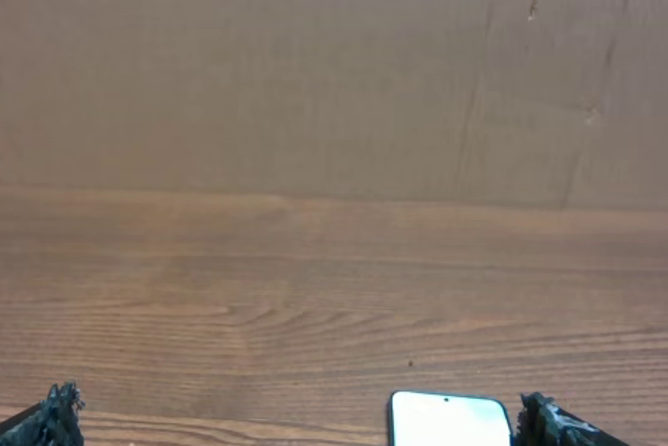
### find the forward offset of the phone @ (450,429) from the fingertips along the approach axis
In the pointing direction, the distance still to close between the jaws and the phone @ (450,429) is 14.5 cm.

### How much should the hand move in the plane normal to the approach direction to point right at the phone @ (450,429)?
In the gripper's frame, pointing the fingers straight at the phone @ (450,429) calls for a shift of 9.3 cm right and 15.4 cm down.

